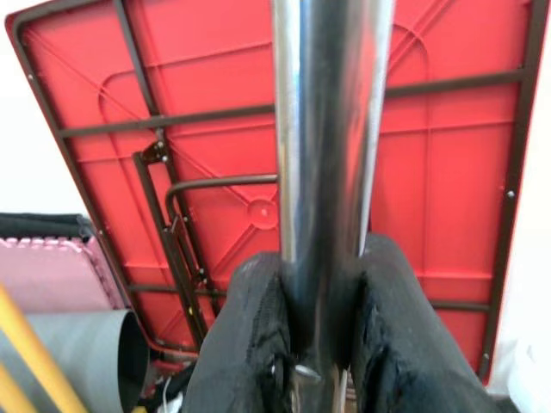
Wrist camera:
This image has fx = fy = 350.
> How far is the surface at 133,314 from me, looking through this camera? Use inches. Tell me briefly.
Maybe 36.3 inches.
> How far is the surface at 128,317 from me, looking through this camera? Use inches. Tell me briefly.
Maybe 36.4 inches.
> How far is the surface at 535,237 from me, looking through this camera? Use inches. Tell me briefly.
Maybe 24.9 inches.
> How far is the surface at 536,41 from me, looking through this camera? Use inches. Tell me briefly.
Maybe 17.3 inches.
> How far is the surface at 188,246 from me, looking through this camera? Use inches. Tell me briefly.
Maybe 28.9 inches.
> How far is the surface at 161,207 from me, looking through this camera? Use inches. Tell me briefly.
Maybe 27.7 inches.
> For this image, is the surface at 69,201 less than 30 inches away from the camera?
no
